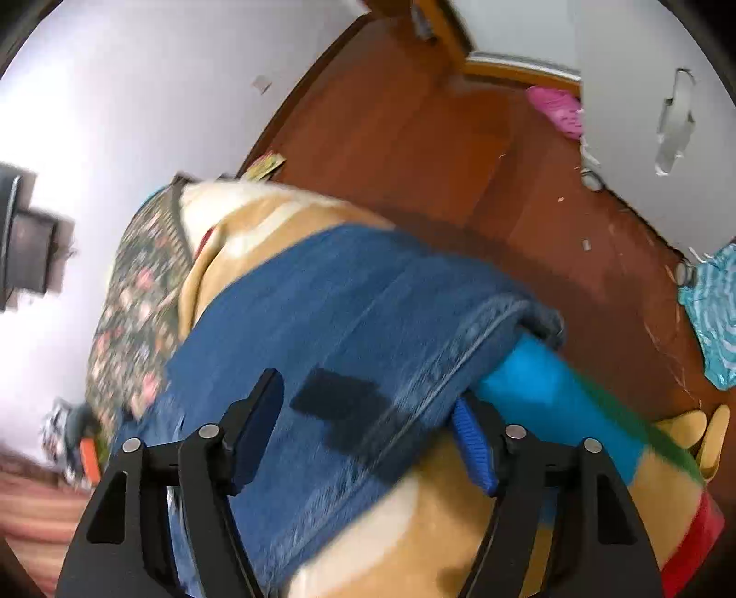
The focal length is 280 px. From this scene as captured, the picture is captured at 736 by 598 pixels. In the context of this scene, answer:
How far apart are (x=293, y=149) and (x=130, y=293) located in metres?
1.017

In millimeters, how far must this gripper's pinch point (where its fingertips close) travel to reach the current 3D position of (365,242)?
77

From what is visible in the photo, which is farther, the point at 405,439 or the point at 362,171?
the point at 362,171

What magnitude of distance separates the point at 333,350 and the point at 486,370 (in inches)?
2.58

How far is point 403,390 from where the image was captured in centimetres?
10.2

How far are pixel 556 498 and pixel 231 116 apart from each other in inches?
63.45

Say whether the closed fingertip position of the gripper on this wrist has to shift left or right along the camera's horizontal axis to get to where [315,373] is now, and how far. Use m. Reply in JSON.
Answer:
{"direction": "left", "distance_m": 0.021}

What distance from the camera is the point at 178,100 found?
85.8 centimetres

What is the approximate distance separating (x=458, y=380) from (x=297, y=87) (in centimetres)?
169.1

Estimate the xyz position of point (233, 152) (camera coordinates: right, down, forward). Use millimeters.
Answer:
(-658, -792, 1224)

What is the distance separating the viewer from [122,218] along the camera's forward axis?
3.207ft

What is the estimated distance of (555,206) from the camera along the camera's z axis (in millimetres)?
519

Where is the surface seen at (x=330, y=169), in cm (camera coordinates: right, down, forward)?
(-11.2, -51.4, 98.7)

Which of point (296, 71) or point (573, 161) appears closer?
point (573, 161)

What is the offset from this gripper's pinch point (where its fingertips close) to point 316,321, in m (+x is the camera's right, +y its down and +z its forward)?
(-0.022, -0.028, 0.006)

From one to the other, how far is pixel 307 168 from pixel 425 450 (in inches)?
46.56

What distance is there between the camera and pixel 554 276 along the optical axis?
1.679 feet

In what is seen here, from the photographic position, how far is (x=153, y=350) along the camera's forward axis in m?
0.312

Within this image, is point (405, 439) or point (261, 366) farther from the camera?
point (261, 366)

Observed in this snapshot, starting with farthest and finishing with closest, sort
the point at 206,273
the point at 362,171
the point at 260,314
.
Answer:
the point at 362,171 > the point at 206,273 > the point at 260,314

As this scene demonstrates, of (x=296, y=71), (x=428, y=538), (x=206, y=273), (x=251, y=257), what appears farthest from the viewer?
(x=296, y=71)

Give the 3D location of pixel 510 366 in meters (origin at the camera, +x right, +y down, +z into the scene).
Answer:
(0.058, 0.024, 0.096)

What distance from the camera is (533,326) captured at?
4.22 inches

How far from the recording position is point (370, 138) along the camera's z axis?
0.893m

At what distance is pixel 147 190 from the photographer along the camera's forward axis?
1009mm

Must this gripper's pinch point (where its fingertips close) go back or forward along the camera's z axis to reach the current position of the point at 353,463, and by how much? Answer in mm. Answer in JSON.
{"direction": "back", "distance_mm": 31}

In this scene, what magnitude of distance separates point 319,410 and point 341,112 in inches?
49.66
